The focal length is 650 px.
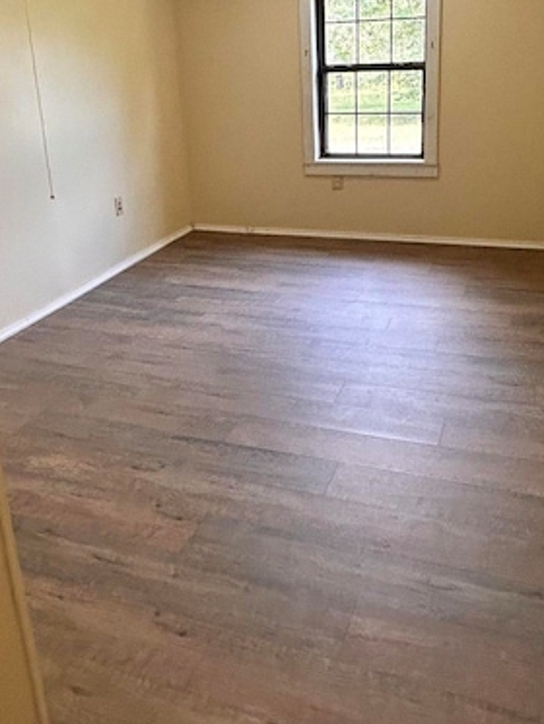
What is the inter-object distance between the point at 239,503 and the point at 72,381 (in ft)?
4.21

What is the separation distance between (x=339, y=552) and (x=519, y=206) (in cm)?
336

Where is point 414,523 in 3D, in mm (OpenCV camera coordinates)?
(466, 496, 2263)

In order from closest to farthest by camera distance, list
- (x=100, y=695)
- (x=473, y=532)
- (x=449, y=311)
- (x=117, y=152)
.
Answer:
(x=100, y=695) → (x=473, y=532) → (x=449, y=311) → (x=117, y=152)

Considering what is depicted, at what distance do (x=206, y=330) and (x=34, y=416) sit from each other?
109 cm

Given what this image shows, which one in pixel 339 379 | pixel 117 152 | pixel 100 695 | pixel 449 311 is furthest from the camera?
pixel 117 152

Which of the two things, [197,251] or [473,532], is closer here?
[473,532]

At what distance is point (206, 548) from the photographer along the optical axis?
2214 mm

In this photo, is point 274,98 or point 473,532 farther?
point 274,98

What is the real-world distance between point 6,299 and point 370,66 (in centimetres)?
305

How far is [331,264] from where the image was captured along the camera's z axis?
4.58 m

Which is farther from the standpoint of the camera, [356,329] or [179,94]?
[179,94]

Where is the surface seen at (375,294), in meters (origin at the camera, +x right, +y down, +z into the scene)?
(0.65, -0.47, 4.06)

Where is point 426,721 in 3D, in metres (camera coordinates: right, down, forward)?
(0.36, 0.81, 1.70)

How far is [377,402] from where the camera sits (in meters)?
2.94

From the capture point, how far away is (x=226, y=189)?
531 cm

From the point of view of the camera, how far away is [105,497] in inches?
96.2

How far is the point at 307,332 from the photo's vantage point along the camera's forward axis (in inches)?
142

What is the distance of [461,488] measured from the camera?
239cm

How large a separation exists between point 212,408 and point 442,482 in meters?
1.04

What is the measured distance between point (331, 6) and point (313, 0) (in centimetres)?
16

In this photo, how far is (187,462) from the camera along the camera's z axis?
261 cm

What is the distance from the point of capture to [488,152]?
176 inches
